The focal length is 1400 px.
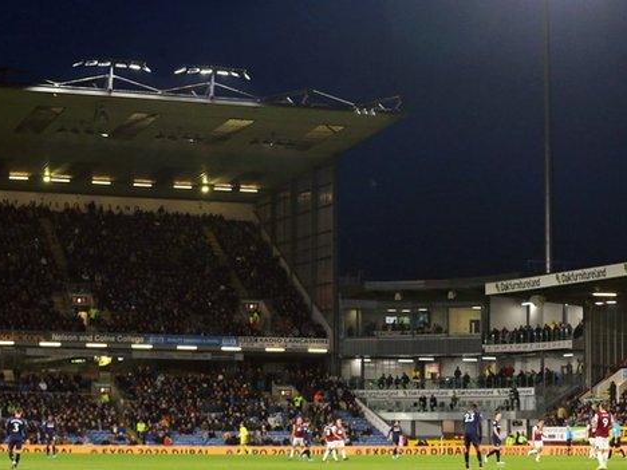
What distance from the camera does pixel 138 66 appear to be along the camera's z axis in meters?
66.8

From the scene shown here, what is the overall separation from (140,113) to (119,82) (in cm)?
231

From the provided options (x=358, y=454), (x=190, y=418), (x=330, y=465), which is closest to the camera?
(x=330, y=465)

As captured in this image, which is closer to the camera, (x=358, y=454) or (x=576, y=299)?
(x=358, y=454)

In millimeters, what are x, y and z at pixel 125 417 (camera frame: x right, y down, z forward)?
(-10196, 9869, 75700)

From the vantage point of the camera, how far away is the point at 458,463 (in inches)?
1874

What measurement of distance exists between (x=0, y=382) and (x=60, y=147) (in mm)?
13381

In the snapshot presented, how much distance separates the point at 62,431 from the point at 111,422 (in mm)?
3662

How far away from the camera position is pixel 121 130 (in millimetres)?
75947

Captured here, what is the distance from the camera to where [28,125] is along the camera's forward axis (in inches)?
2897

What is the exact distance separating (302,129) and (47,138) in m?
13.8

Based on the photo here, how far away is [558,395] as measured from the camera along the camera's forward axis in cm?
7597

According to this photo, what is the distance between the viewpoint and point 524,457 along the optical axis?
58668 mm

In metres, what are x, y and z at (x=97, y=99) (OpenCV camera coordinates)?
(-10.74, -6.72, 69.38)

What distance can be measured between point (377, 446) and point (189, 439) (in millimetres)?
10460

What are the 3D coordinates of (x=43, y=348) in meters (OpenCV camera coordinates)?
(-15.33, 6.47, 79.33)

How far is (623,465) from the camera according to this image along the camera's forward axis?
47.7 meters

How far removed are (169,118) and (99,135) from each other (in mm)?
4787

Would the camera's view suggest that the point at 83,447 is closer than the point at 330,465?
No

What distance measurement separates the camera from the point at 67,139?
7616 centimetres

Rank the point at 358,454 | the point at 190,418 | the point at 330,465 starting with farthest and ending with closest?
the point at 190,418 → the point at 358,454 → the point at 330,465

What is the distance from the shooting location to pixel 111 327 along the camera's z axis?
7981 centimetres
